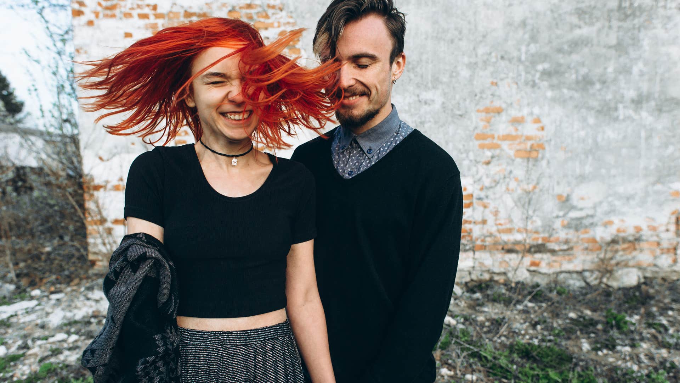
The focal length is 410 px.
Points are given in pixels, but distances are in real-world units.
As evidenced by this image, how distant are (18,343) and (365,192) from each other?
352 centimetres

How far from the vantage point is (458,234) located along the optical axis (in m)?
1.65

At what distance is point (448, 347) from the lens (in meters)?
3.44

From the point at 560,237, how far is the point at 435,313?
3518 mm

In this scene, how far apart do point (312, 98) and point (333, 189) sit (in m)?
0.40

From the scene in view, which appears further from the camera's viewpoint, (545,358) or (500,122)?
(500,122)

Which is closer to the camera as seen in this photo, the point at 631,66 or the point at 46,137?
the point at 631,66

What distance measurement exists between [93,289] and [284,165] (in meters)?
3.81

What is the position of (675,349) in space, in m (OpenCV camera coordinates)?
(2.86, 1.34, 3.48)

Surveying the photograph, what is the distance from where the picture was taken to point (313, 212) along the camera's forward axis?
1652 millimetres

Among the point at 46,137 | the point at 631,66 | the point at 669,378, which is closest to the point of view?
the point at 669,378

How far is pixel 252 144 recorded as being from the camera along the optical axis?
63.0 inches

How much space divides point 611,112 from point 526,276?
1952 millimetres

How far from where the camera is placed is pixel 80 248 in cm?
459

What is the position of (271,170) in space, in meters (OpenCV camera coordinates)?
(-0.27, -0.08, 1.59)

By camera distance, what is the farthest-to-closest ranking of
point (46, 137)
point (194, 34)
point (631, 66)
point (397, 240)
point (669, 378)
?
point (46, 137) > point (631, 66) > point (669, 378) > point (397, 240) > point (194, 34)

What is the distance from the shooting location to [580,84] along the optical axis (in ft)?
14.0

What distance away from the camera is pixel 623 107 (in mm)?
4301

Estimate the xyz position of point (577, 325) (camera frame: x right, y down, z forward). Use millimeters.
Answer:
(2233, 1252, 3830)

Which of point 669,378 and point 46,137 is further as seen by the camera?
point 46,137

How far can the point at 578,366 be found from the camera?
10.5ft

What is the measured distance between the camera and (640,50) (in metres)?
4.26

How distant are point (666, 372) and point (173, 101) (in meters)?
3.94
